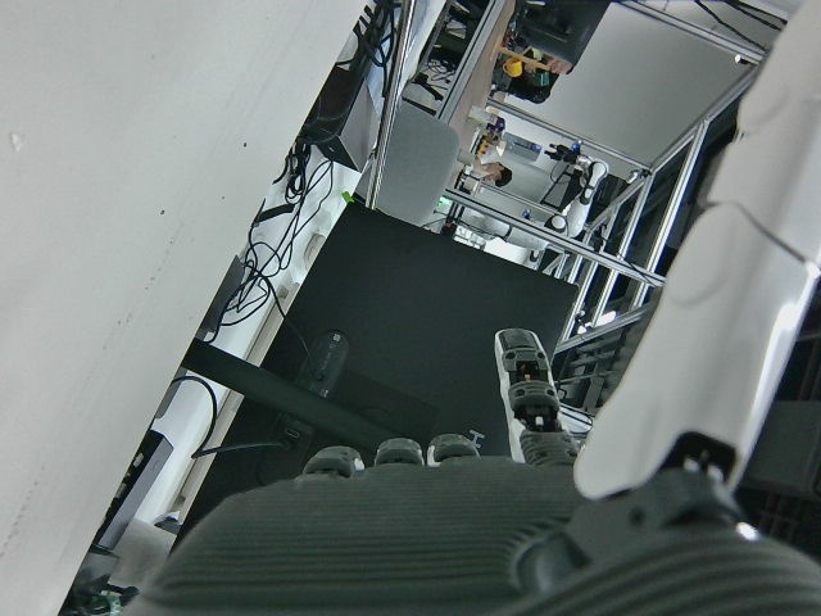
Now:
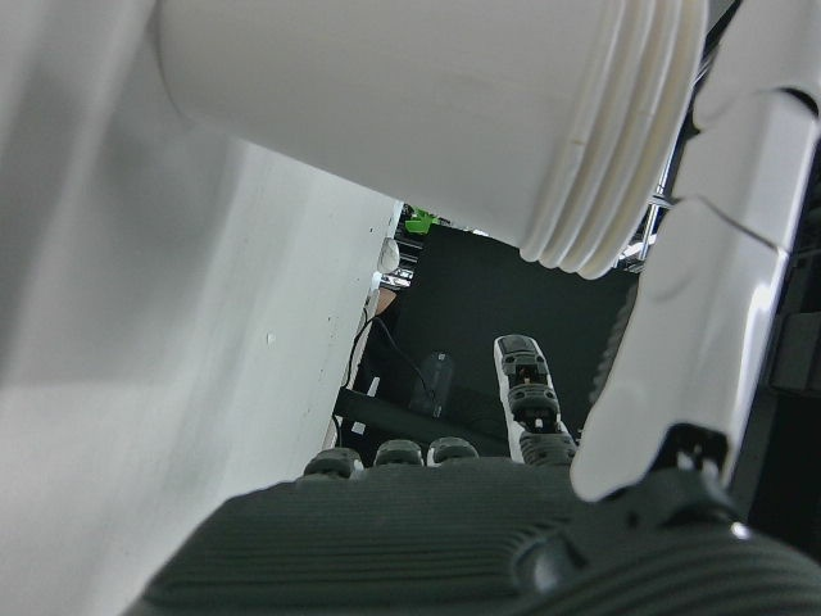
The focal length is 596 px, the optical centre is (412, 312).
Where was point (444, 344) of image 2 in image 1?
[342, 325]
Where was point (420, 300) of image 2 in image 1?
[324, 278]
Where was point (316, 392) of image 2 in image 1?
[142, 302]
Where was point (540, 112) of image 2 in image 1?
out of view
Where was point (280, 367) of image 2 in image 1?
[49, 208]
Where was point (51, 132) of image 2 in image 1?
out of view
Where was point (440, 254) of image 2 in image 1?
[354, 234]
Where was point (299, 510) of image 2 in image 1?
on the gripper
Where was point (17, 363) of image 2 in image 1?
out of view
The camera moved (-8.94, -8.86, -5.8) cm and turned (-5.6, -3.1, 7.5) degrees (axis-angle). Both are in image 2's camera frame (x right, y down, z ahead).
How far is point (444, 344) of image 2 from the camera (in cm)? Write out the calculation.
Same point in image 1: (342, 325)
Lens distortion: small
With the camera's turn undone = (342, 325) rotated by (5.6, 3.1, -7.5) degrees = (373, 274)
Disparity in x = 373 - 444 = -71 px
Pixels from centre = 373 - 412 = -39 px
Depth = (focal length × move right - pixels from centre × move ahead) / disparity = (596 × (-8.94) - (-39) × (-5.8)) / (-71) = (-5328.24 - 226.2) / (-71) = -5554.44 / (-71) = 78.2 cm
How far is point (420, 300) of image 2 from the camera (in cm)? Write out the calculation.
Same point in image 1: (324, 278)
Lens distortion: small
With the camera's turn undone = (324, 278) rotated by (5.6, 3.1, -7.5) degrees = (348, 229)
Disparity in x = 348 - 420 = -72 px
Pixels from centre = 348 - 412 = -64 px
Depth = (focal length × move right - pixels from centre × move ahead) / disparity = (596 × (-8.94) - (-64) × (-5.8)) / (-72) = (-5328.24 - 371.2) / (-72) = -5699.44 / (-72) = 79.2 cm
